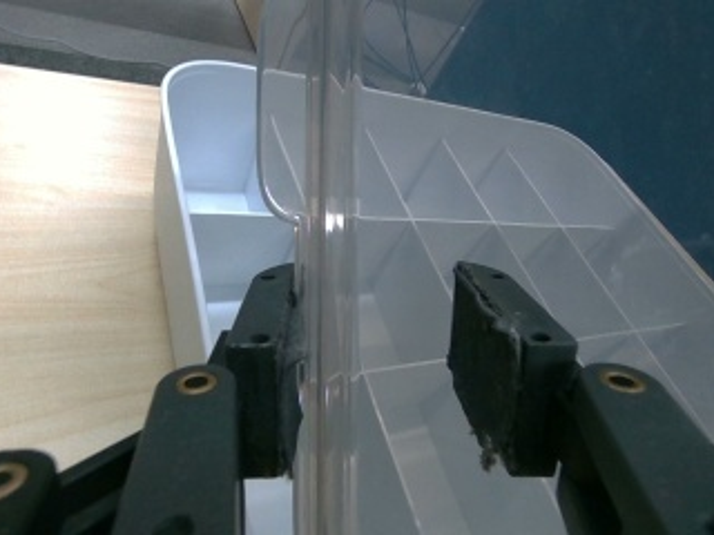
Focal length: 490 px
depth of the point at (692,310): 291 mm
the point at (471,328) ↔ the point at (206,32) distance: 1789 mm
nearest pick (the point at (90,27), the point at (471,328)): the point at (471,328)
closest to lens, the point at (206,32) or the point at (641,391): the point at (641,391)
